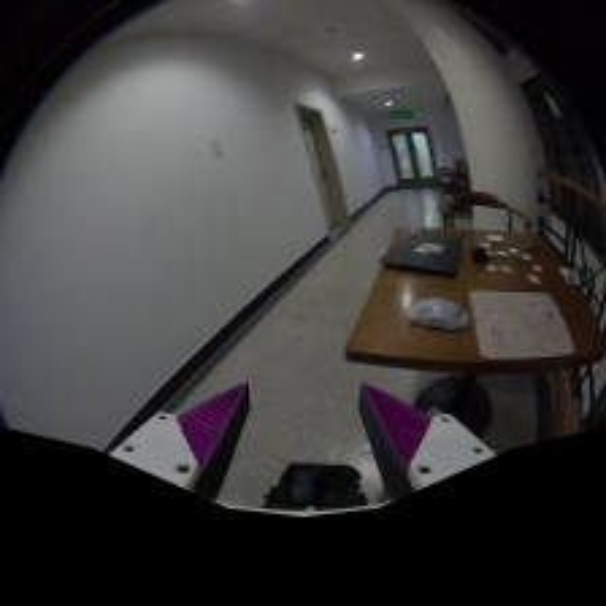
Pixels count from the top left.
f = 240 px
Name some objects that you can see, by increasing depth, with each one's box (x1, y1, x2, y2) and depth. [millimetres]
clear plastic bag: [409, 298, 468, 330]; 396 mm
black laptop: [381, 233, 465, 276]; 635 mm
wooden chair: [441, 192, 533, 233]; 1140 mm
glass double door: [387, 127, 438, 187]; 5054 mm

